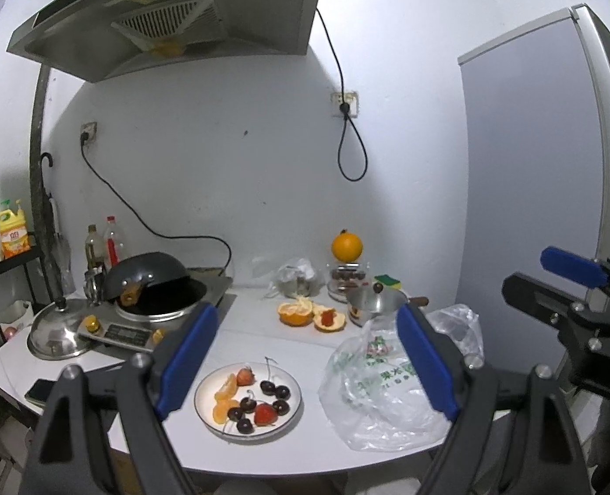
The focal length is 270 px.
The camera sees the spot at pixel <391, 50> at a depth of 77.0 centimetres.
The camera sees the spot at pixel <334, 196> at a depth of 89.4 centimetres.
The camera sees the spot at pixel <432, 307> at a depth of 104.2 centimetres.
